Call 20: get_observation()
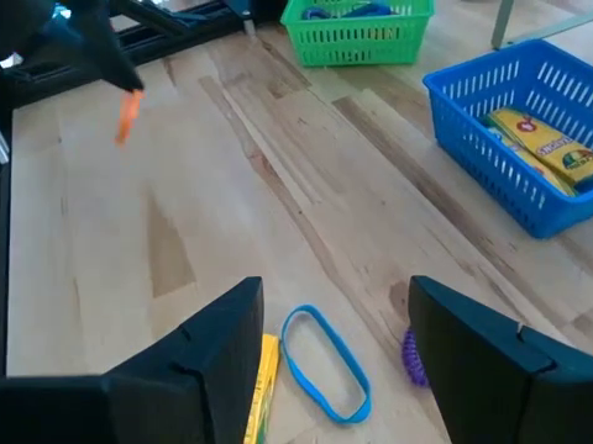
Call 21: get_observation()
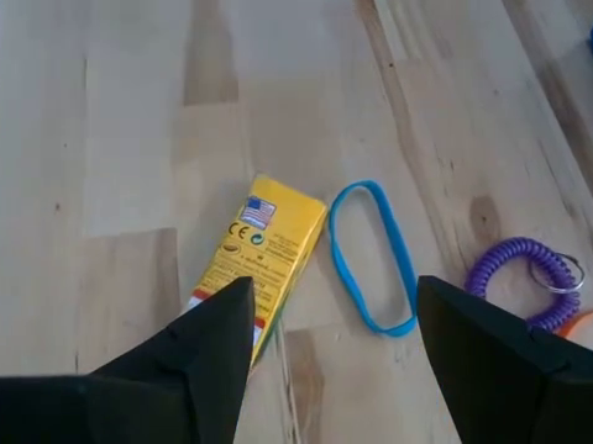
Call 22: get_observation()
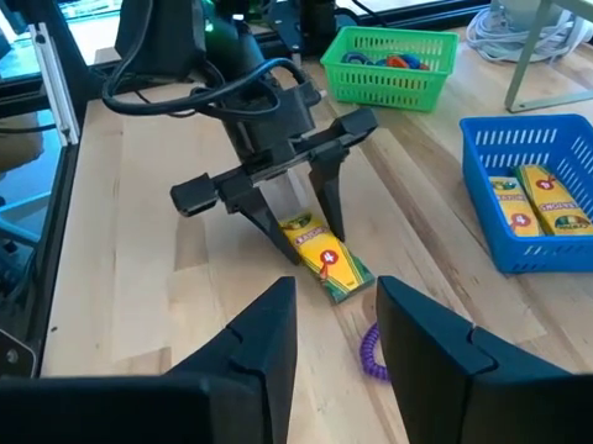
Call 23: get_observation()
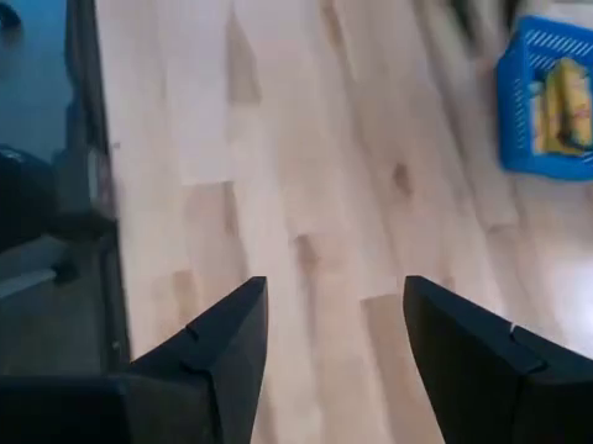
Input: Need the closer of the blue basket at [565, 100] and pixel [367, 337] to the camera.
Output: pixel [367, 337]
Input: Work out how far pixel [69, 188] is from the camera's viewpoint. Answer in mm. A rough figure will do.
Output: 265 millimetres
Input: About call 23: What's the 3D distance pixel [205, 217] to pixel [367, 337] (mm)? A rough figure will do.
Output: 167 millimetres
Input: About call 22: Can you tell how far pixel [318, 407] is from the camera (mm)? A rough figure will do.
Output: 260 millimetres
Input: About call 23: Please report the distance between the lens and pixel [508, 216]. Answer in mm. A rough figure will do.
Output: 387 millimetres
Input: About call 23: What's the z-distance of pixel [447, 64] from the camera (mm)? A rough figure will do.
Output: 420 millimetres
